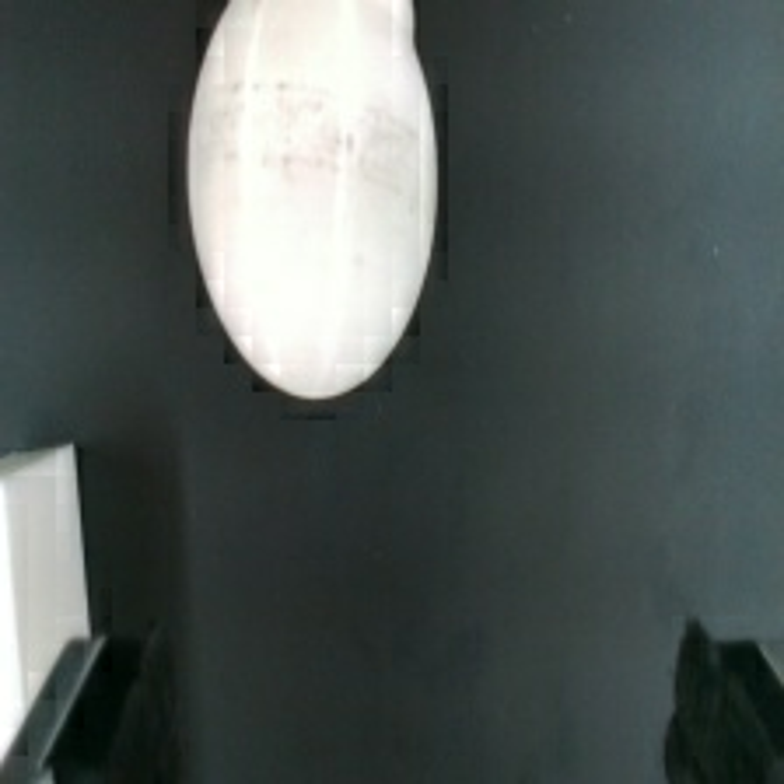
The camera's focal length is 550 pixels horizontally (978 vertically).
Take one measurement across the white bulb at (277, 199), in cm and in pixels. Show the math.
Actual span ≈ 5.6 cm
Opposite edges: (190, 199), (435, 199)
Span in pixels = 435 - 190 = 245 px
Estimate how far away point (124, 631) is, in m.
0.18
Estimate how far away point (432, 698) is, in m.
0.18
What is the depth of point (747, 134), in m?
0.16
